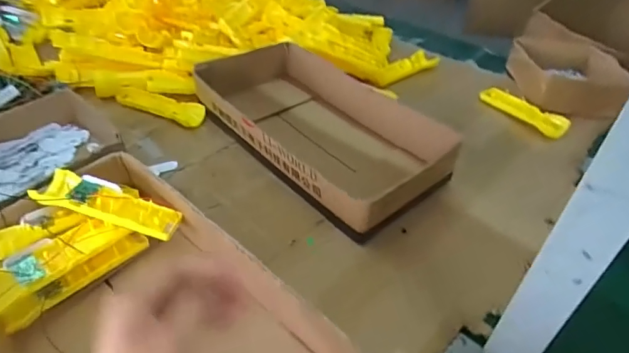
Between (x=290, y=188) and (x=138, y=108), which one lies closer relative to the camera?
(x=290, y=188)

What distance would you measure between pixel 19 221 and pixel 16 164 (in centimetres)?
16.8

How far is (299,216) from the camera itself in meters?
0.609

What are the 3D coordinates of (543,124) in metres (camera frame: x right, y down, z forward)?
(0.382, -0.086, 0.740)

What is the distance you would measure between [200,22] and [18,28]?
39.7cm

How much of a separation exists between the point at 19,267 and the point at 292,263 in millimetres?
292

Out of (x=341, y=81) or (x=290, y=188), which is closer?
(x=290, y=188)

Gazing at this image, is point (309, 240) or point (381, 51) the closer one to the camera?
point (309, 240)

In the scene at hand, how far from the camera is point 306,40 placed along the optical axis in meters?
0.853

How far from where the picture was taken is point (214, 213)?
0.603 metres

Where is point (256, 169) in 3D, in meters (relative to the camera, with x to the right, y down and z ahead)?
(-0.088, -0.011, 0.670)

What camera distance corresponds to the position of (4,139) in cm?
66.6

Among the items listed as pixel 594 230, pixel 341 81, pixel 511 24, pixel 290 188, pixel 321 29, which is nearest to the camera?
pixel 594 230

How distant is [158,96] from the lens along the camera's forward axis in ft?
2.528

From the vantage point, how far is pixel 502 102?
80.0cm

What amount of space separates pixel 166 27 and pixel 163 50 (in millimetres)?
72

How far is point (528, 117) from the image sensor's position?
764 mm

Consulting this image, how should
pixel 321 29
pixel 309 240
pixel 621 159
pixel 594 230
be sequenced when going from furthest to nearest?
pixel 321 29, pixel 309 240, pixel 594 230, pixel 621 159

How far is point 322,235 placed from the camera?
0.588 metres

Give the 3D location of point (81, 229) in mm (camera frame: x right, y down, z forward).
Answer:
(-264, 60, 502)

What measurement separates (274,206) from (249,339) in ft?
0.647

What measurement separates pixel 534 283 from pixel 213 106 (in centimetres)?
53.4

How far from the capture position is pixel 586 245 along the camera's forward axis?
0.991 ft
